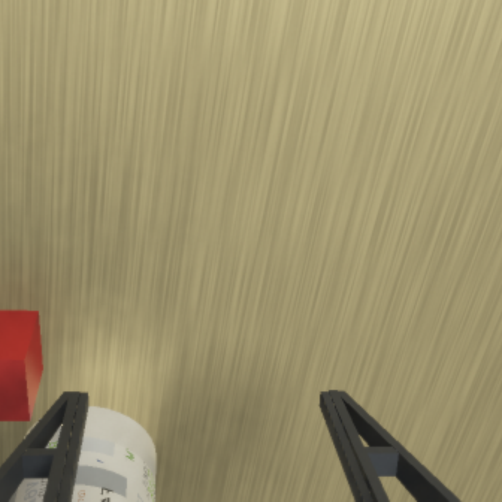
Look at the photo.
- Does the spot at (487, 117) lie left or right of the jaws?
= right
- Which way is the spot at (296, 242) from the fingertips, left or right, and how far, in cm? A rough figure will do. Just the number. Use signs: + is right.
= 3
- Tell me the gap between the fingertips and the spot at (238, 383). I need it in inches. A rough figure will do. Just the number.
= 3
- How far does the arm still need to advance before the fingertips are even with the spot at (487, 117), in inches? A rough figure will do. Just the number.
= 2
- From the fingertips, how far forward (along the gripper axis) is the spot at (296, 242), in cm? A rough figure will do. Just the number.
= 6
